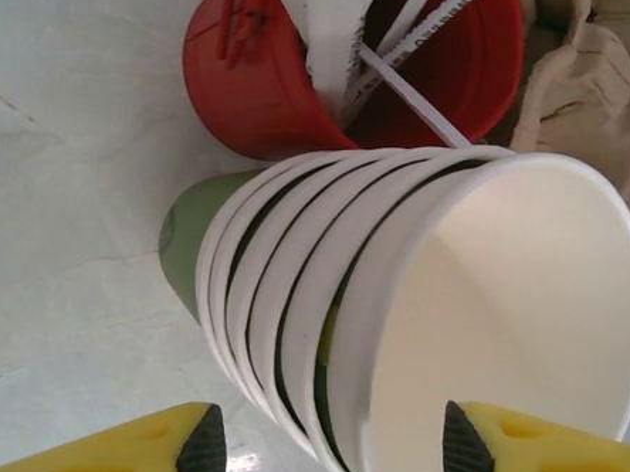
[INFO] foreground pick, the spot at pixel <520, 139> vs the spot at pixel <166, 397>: The spot at pixel <520, 139>
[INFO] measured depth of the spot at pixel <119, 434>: 7.8cm
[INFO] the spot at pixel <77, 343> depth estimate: 25.2cm
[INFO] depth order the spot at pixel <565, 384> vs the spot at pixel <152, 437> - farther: The spot at pixel <565, 384>
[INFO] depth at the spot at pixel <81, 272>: 24.9cm
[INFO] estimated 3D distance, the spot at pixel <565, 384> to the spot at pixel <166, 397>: 19.4cm
